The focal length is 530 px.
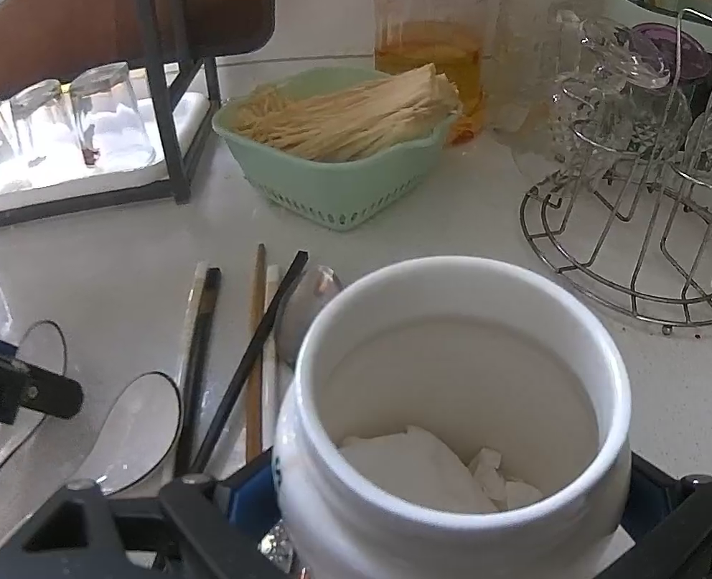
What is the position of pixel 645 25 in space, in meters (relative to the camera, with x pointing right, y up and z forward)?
(0.176, 0.174, 0.270)

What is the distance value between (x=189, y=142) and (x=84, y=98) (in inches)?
3.86

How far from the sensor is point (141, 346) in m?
0.271

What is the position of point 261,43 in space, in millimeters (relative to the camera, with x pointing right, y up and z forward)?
(-78, 189, 376)

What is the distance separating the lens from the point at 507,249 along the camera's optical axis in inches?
12.45

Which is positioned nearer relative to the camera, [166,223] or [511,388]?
[511,388]

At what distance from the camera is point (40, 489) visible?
209mm

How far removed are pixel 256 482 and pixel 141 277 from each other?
0.799 feet

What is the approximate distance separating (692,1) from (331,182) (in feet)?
1.104

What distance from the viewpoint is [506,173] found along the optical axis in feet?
1.261

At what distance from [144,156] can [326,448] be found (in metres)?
0.390

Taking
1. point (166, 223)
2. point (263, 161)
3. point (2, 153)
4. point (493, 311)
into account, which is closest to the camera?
point (493, 311)

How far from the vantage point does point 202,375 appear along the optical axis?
255mm

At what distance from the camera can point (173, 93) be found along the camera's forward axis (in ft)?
1.128

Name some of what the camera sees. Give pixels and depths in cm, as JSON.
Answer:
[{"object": "white jar", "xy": [461, 383], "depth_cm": 12.5}]

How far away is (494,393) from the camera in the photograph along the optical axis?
123 mm

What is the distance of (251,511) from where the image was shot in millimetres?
99

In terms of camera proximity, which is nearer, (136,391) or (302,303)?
(136,391)
